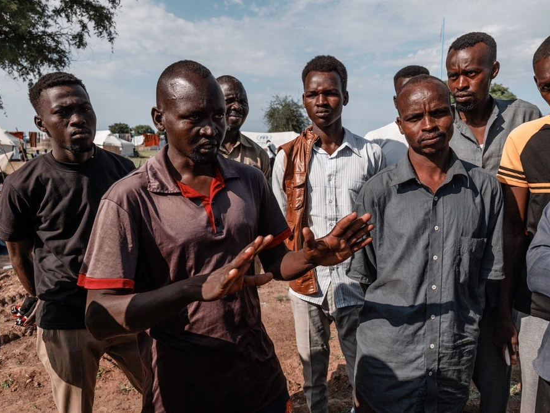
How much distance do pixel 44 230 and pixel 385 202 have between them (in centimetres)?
219

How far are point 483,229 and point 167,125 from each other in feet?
5.57

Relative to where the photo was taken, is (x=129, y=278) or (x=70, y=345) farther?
(x=70, y=345)

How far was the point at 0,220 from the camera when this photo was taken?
285 centimetres

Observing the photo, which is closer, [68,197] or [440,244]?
[440,244]

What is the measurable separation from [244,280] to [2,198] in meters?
2.04

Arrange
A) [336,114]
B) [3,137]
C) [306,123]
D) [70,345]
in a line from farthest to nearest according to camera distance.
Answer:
[306,123], [3,137], [336,114], [70,345]

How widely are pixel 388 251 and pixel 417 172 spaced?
18.3 inches

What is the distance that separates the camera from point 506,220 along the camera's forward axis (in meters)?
2.42

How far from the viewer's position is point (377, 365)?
228cm

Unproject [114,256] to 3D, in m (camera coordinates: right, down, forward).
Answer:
(-0.63, 0.20, 1.72)

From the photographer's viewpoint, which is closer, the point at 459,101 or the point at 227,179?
the point at 227,179

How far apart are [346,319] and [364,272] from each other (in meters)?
0.90

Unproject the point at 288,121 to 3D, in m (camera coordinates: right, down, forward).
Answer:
(1.17, -7.32, 36.92)

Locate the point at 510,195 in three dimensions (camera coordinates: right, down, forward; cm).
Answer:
(134, -6, 241)

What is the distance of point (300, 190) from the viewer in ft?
10.7

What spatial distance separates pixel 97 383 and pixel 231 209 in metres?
3.32

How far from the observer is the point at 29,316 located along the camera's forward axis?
321 centimetres

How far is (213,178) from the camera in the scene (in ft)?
6.63

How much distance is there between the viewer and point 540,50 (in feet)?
7.70

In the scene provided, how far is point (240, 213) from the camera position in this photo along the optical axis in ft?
6.43

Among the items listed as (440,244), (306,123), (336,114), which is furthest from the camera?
(306,123)

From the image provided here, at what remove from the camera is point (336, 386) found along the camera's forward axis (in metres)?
4.06
